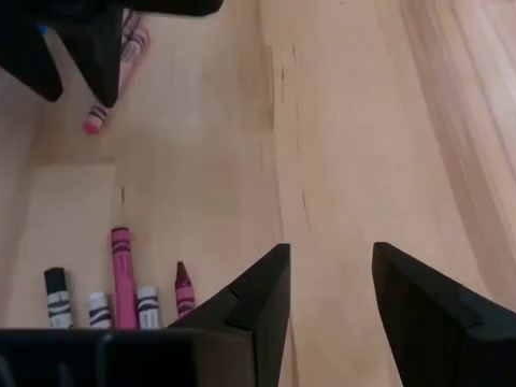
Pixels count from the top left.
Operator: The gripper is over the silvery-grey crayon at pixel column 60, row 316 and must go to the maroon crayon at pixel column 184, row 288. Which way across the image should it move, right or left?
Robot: right
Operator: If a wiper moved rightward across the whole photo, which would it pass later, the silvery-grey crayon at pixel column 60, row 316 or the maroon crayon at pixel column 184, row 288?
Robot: the maroon crayon
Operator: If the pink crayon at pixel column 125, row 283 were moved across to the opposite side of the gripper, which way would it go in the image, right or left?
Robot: right
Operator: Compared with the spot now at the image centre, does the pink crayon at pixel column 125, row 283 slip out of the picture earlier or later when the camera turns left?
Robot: later
